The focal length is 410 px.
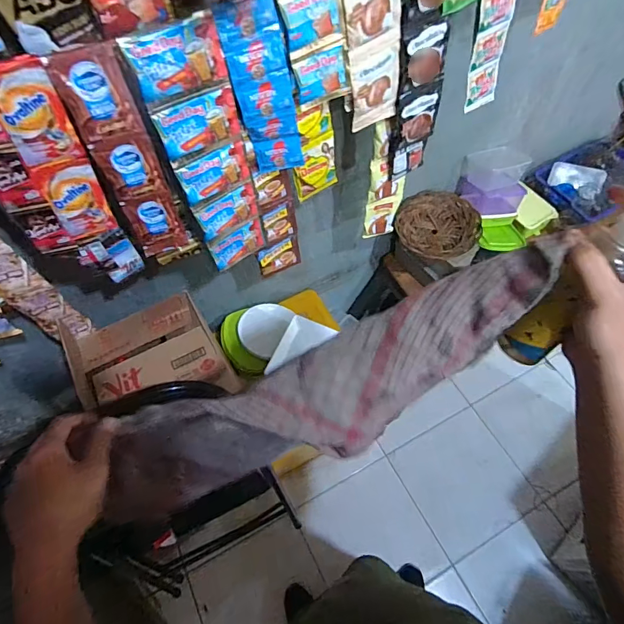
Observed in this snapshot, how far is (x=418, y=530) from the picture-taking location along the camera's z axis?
1.406 m

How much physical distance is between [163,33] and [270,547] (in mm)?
1451

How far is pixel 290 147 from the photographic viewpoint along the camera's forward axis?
2.217 feet

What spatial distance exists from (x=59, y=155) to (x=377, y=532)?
4.748ft

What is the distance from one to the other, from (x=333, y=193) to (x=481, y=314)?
0.794 m

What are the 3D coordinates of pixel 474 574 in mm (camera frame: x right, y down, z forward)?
(522, 845, 1314)

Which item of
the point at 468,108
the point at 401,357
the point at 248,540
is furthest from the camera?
the point at 248,540

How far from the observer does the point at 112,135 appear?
524 mm

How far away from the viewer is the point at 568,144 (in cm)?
141.3

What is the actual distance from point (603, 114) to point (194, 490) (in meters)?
1.700

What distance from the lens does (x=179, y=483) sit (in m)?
0.423

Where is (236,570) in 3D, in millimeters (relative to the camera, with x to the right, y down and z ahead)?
(-249, 858, 1354)

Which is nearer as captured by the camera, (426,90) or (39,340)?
(426,90)

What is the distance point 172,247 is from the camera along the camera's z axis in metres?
0.707

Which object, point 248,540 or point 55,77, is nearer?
point 55,77

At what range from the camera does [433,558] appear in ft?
4.494

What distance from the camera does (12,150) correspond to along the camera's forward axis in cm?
48.1

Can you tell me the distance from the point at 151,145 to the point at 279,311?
2.337ft

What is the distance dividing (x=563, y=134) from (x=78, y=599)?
1634 mm

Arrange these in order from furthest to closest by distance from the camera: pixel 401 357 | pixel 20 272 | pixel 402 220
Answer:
1. pixel 402 220
2. pixel 20 272
3. pixel 401 357

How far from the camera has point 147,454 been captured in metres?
0.425

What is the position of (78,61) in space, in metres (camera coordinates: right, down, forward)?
(-0.265, -0.284, 0.462)
